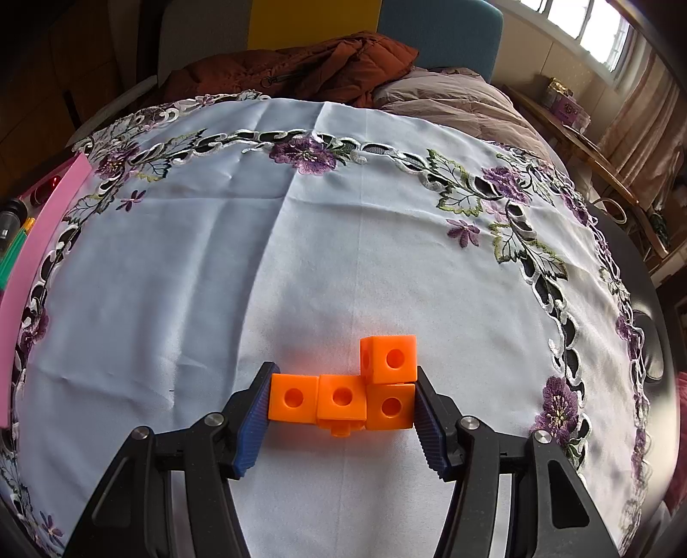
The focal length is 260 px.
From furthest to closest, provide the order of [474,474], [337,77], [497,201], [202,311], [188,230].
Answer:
[337,77] > [497,201] > [188,230] > [202,311] > [474,474]

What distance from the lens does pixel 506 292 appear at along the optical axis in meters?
0.156

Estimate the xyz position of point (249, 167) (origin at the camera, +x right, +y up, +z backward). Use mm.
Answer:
(-73, 105, -181)

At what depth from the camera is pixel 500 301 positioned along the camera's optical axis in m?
0.152

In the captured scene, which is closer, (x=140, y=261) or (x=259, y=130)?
(x=140, y=261)

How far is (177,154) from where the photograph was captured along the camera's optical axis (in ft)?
0.604

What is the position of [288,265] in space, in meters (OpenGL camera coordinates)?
(-0.030, 0.019, -0.144)

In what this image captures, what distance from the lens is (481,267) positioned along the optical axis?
164 mm

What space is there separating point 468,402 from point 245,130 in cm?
28.8

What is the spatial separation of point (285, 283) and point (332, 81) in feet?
1.541

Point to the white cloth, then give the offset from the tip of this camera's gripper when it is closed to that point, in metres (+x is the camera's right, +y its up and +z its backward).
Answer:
(300, 240), offset (-0.026, 0.072, -0.024)

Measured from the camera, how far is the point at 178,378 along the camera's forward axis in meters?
0.107

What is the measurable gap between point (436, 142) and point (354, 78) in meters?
0.290

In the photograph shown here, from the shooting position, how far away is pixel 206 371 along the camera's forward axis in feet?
0.365

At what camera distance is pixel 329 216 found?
6.49 inches

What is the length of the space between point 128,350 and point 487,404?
0.650ft

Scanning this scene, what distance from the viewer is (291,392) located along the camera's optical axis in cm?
9.9
